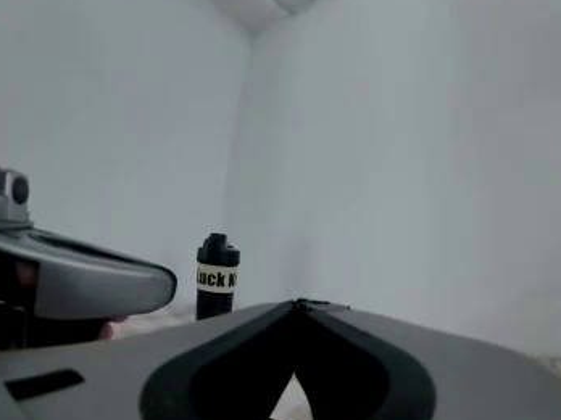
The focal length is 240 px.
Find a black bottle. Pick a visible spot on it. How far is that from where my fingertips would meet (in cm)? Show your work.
Where the fingertips would meet: pixel (278, 292), depth ≈ 10.7 cm
Black bottle: pixel (218, 275), depth ≈ 43.1 cm
Ahead = object depth - fingertip depth = 43.1 - 10.7 = 32.4 cm
Right of the fingertips ≈ -13.6 cm
Down from the fingertips ≈ 13.1 cm
Straight-line distance = √(ahead² + right² + down²) = √(32.4² + (-13.6)² + 13.1²) = 37.5 cm
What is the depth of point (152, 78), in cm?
65.1
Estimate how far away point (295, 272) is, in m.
0.610
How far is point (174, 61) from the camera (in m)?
0.716
